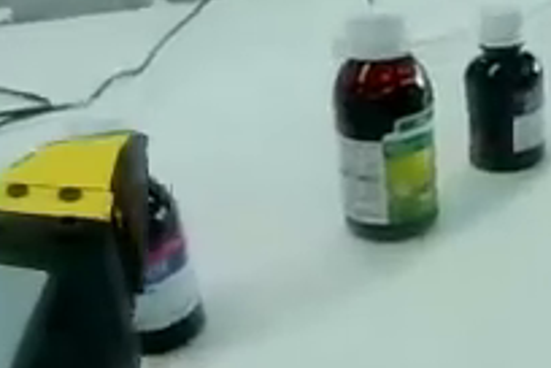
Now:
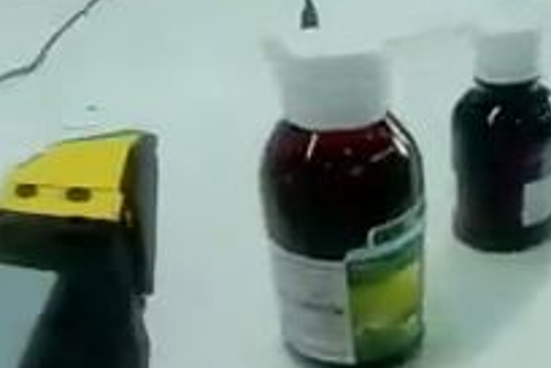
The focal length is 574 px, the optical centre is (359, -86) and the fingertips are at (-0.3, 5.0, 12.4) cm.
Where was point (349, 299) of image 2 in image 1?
[385, 168]
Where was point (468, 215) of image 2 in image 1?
[479, 146]
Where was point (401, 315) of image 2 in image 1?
[419, 188]
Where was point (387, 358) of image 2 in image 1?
[411, 223]
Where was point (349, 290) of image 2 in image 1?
[385, 165]
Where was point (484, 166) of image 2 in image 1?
[488, 109]
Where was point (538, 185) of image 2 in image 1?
[525, 119]
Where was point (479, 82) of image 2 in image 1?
[483, 48]
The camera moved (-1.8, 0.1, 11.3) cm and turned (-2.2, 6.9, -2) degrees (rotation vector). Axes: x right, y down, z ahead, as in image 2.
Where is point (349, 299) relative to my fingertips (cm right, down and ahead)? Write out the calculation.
Same point in image 1: (385, 168)
Lens distortion: too large to triangulate
Estimated depth: about 13.2 cm
Right of the camera: about -0.3 cm
Down from the camera: about 10.5 cm
From the fingertips = (right, down, depth) - fingertips = (-0.3, 10.5, 13.2) - (-0.3, 5.0, 12.4) = (0.0, 5.5, 0.8) cm
Between the fingers? no
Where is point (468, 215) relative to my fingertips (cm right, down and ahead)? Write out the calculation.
Same point in image 1: (479, 146)
Lens distortion: too large to triangulate
Estimated depth: about 21.1 cm
Right of the camera: about 4.5 cm
Down from the camera: about 12.4 cm
From the fingertips = (right, down, depth) - fingertips = (4.5, 12.4, 21.1) - (-0.3, 5.0, 12.4) = (4.8, 7.4, 8.7) cm
Between the fingers? no
